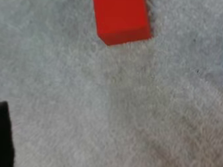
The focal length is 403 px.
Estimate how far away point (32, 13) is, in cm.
35.0
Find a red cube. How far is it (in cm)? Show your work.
Position in the image: (121, 12)
Edges: (95, 17), (147, 8)
Size in the image = √((147 - 95)² + (17 - 8)²) = 53 px
Actual size ≈ 3.9 cm
Depth = focal length × actual size / size in the image = 403 × 3.9 / 53 = 29.7 cm
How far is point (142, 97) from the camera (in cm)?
31.3
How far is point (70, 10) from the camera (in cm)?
34.3
